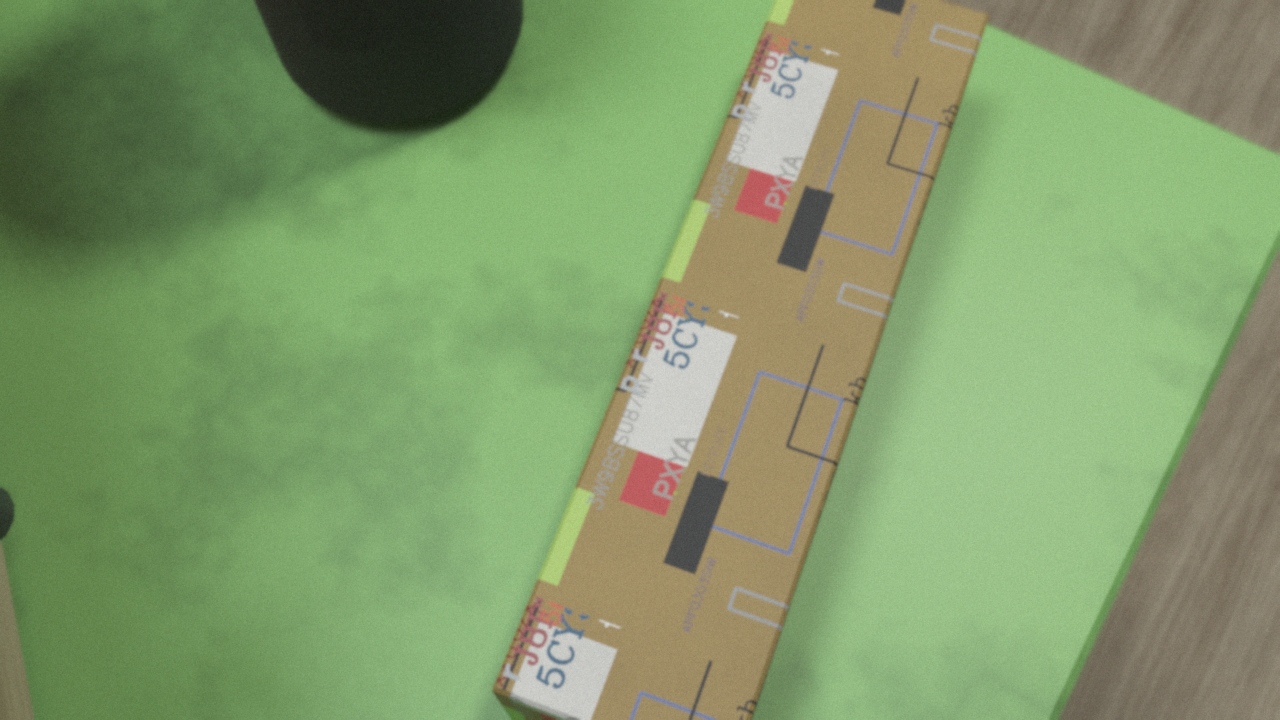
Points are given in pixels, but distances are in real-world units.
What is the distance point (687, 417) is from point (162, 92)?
0.549ft

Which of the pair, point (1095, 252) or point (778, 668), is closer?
point (778, 668)

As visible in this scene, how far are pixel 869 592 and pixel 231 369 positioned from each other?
15.0cm

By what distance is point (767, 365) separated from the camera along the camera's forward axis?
283mm

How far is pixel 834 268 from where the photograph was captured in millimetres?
291

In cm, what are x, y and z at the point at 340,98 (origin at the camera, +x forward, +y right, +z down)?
(33.8, -7.0, -6.1)

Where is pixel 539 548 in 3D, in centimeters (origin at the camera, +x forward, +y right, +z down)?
(30.8, -2.2, 4.0)

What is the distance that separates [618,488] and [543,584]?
0.076 ft

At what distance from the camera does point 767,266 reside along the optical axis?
0.958ft

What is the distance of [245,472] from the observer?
1.039 ft

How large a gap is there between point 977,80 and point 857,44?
2.07 inches

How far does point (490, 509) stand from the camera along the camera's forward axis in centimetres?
31.2

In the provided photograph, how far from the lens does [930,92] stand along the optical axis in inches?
12.09

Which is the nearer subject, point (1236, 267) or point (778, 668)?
point (778, 668)

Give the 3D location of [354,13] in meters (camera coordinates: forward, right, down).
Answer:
(0.305, -0.060, -0.073)

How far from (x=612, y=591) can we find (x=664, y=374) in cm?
4.4

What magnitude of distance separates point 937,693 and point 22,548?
19.7 centimetres

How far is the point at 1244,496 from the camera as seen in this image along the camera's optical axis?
1.089 m

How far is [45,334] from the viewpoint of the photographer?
0.331 meters

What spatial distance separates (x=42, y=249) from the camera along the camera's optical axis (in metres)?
0.340

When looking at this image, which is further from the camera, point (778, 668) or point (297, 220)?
point (297, 220)
